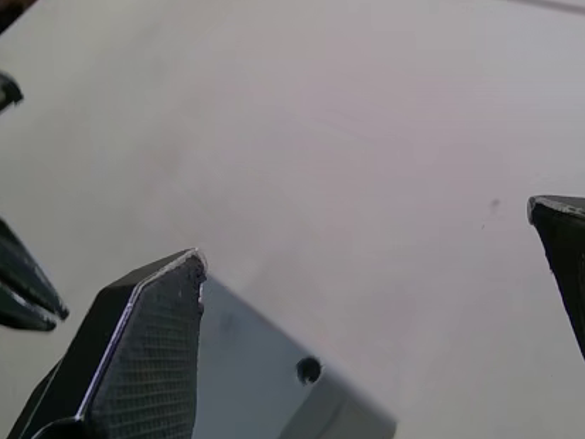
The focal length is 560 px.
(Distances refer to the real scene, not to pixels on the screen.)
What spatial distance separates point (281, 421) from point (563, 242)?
97mm

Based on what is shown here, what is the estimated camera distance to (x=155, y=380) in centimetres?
7.8

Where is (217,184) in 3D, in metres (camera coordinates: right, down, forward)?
(-0.039, -0.018, 0.294)

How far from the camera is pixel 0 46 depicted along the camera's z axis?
55.9 cm

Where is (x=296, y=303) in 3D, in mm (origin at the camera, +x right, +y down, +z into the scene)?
(2, 33, 221)

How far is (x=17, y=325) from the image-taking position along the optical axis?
0.555 ft

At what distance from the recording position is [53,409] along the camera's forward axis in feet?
0.206

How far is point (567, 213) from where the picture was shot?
0.282 feet

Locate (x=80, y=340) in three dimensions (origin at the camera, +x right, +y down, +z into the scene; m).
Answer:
(-0.027, 0.015, 0.072)

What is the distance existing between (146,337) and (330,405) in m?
0.099

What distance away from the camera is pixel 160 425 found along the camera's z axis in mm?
77

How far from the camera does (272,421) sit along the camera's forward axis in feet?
0.510

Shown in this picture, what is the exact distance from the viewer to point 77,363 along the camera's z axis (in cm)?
6.8

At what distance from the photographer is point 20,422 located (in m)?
0.064
